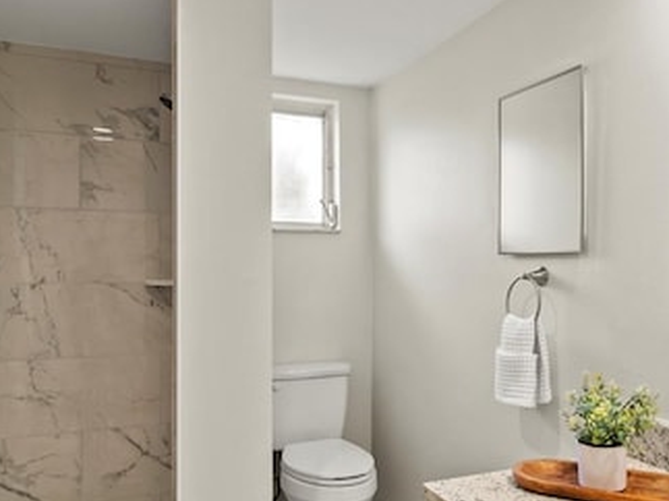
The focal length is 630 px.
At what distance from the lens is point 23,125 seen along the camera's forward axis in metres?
2.78

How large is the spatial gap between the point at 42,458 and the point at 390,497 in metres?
1.59

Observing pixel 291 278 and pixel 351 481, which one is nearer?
pixel 351 481

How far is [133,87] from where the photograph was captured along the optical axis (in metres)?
2.95

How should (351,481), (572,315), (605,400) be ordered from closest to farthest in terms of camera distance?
1. (605,400)
2. (572,315)
3. (351,481)

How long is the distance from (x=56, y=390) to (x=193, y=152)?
1387 mm

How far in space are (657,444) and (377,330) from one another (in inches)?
75.8

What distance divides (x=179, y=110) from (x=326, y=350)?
5.35 ft

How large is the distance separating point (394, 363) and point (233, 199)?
139 centimetres

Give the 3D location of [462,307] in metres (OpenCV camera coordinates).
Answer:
(0.52, 0.23, 2.48)

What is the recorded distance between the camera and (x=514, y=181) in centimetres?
210

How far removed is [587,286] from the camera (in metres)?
1.75

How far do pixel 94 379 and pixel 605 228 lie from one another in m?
2.23

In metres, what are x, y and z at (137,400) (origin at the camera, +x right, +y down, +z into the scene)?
(-0.87, 0.67, 2.91)

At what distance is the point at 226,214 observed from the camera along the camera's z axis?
2.09 meters

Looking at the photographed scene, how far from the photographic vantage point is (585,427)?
4.45 ft

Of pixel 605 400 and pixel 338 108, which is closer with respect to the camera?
pixel 605 400

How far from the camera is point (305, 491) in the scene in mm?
2539

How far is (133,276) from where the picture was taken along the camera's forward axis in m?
2.91

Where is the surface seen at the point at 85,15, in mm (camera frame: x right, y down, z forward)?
(-910, -873, 2433)

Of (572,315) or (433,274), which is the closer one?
(572,315)

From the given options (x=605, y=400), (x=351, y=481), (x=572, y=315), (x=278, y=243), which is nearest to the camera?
(x=605, y=400)

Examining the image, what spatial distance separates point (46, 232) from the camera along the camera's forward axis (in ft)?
9.21
